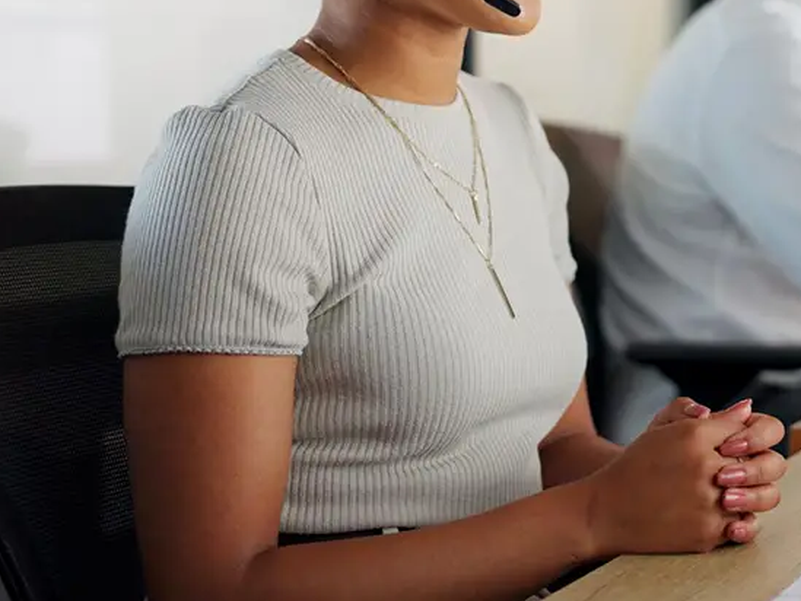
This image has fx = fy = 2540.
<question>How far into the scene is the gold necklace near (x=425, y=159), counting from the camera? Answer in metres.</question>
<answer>The estimated depth of the gold necklace near (x=425, y=159) from the camera is 1.933 m.</answer>
